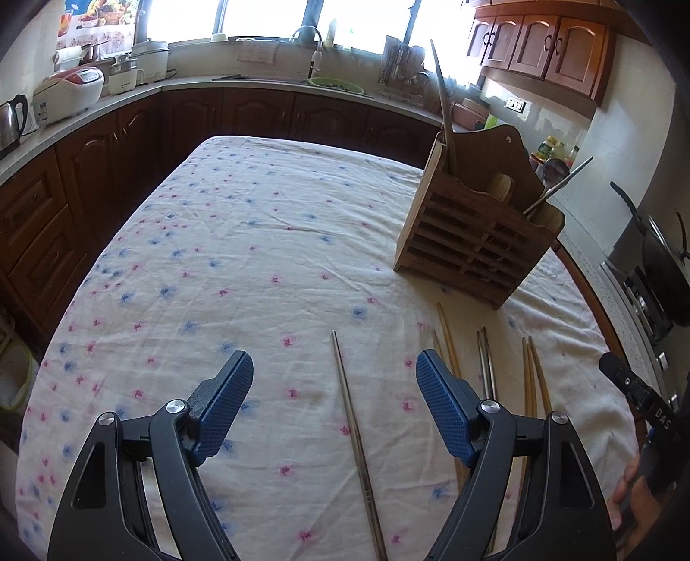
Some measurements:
Given pixel (x=274, y=116) and pixel (x=258, y=370), return the one closer to the camera. pixel (x=258, y=370)
Using depth, how far is pixel (x=322, y=132) from pixel (x=274, y=116), in inches? Just the number. 9.7
Does pixel (x=528, y=366) or pixel (x=359, y=503) sit farther from the camera? pixel (x=528, y=366)
For this image, determine the depth of pixel (x=346, y=73). Answer in inches. Just the number. 50.6
Which is at less depth: pixel (x=255, y=406) or pixel (x=322, y=132)? pixel (x=255, y=406)
